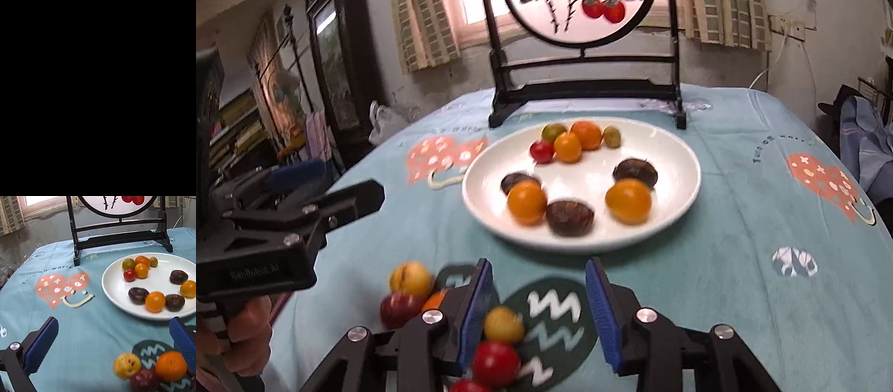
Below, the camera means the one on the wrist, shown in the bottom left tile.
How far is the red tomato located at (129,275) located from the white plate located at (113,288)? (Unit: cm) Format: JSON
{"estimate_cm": 5.2}
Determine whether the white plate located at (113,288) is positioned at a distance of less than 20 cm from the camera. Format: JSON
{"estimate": false}
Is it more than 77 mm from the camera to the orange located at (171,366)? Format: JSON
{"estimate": true}
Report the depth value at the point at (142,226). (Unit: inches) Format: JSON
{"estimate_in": 39.1}
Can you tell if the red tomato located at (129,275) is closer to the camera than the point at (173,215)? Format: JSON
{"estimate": true}
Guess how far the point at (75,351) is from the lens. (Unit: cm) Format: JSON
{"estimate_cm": 22.0}
